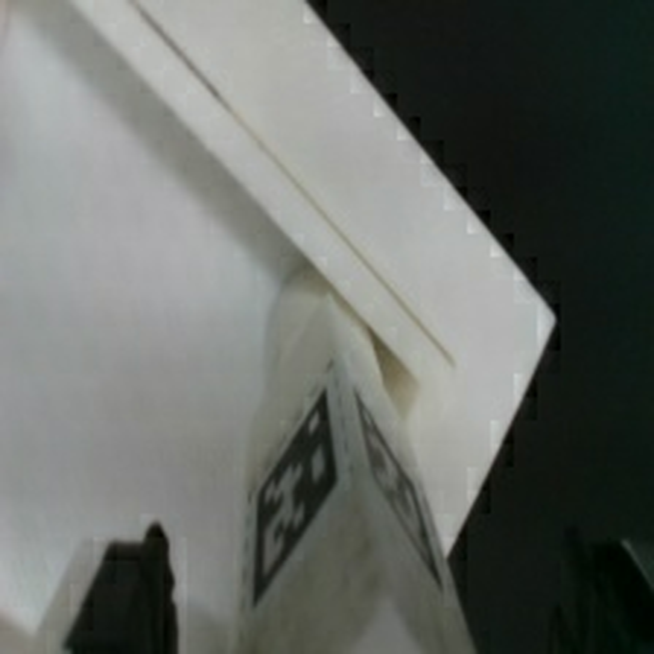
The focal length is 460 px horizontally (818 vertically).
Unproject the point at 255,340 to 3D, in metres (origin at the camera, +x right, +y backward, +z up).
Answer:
(-0.024, -0.143, -0.003)

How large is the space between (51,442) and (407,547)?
4.76 inches

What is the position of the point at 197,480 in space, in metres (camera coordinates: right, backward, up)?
(-0.044, -0.151, -0.029)

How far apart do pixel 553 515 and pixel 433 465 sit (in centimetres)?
7.2

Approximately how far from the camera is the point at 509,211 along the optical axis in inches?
5.75

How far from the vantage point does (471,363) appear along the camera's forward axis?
0.12 metres

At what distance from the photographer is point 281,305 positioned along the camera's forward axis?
13.4 cm

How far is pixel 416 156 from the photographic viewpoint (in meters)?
0.11

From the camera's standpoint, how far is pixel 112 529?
0.498 ft

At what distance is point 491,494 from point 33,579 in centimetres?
15.9

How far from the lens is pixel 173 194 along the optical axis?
132mm

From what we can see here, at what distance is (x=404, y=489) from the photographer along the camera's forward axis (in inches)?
3.55

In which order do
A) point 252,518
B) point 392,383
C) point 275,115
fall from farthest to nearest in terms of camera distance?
point 392,383
point 275,115
point 252,518

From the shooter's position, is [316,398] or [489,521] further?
[489,521]

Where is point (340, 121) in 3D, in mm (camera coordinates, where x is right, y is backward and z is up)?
(2, -108, 26)

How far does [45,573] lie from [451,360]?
5.38 inches

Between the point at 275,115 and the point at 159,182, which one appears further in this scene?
the point at 159,182

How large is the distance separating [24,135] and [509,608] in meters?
0.19

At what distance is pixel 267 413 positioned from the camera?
10.0 cm

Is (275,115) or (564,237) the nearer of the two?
(275,115)

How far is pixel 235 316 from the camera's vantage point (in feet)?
0.46

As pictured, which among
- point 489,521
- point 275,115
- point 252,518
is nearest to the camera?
point 252,518

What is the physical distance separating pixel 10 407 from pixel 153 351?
4.4 centimetres
